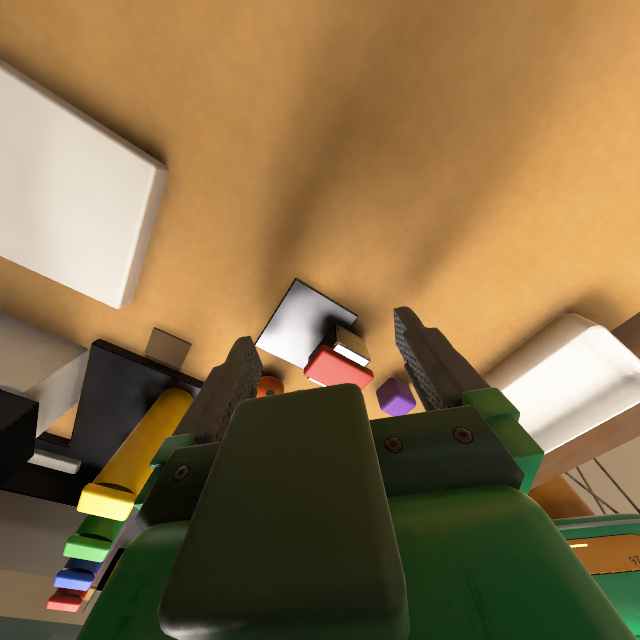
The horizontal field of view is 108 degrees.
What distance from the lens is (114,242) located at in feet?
0.452

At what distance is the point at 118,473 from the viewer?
5.53 inches

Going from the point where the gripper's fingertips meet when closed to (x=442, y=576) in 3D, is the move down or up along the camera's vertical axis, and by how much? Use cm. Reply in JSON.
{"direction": "down", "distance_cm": 3.1}

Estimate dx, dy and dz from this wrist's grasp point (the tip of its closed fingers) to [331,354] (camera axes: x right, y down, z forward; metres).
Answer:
(0.005, 0.009, -0.007)

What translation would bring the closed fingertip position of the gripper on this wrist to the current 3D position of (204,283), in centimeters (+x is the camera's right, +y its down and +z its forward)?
(-8.5, -3.9, 0.6)

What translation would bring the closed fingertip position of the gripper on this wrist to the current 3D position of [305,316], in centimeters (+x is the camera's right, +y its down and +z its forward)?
(-1.4, -1.6, 1.6)

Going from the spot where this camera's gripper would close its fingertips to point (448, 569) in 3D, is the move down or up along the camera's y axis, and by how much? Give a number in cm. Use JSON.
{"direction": "down", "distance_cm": 3.0}

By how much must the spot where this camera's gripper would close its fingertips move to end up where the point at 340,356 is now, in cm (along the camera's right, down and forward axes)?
(1.1, 1.1, -0.3)

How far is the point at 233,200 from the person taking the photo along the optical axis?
0.139 metres

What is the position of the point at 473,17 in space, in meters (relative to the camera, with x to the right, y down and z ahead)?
(0.070, -0.138, 0.105)

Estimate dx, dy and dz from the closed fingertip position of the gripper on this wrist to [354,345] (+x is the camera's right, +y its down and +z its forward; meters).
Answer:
(0.022, 0.005, 0.006)

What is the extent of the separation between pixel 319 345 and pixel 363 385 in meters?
0.044

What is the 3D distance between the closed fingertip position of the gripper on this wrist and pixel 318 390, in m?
0.104

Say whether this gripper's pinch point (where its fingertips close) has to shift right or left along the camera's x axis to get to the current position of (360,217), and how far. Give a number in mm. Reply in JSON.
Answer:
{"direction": "right", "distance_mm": 23}

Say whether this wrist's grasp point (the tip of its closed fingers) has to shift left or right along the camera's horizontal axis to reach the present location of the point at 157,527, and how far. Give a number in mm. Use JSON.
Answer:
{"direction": "left", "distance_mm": 43}

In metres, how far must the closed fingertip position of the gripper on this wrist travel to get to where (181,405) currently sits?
0.137

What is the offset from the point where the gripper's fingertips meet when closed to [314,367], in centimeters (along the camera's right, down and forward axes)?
(-0.6, 1.9, -0.2)

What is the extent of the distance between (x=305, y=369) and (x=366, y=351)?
0.046 metres

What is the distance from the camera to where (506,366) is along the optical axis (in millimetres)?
190

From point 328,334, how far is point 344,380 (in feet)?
0.118
